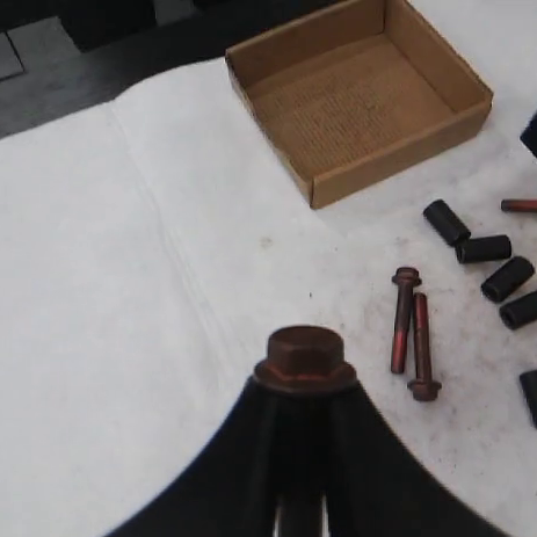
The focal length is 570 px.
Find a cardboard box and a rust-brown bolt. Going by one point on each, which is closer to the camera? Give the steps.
Cardboard box: pixel (356, 92), depth ≈ 48.4 cm
Rust-brown bolt: pixel (423, 387), depth ≈ 34.7 cm
Compare the depths: 34.7 < 48.4
Closer: rust-brown bolt
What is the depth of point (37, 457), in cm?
35.4
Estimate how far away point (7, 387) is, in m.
0.377
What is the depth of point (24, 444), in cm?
35.9
